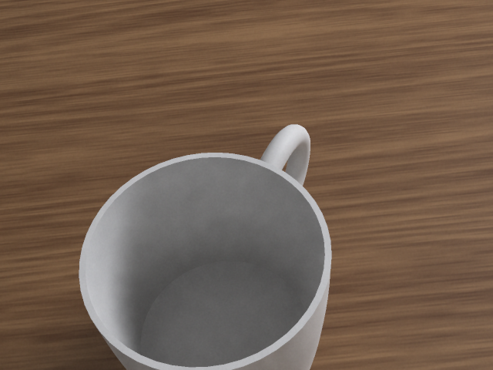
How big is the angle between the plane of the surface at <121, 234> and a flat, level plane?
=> 88 deg
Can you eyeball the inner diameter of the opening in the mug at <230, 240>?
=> 8.5 centimetres
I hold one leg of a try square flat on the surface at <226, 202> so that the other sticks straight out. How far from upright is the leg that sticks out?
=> 87 deg
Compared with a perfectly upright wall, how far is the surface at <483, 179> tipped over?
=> 90 deg
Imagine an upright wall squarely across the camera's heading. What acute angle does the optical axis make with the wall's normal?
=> 54 deg
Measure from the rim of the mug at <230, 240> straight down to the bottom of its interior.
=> 7.4 centimetres
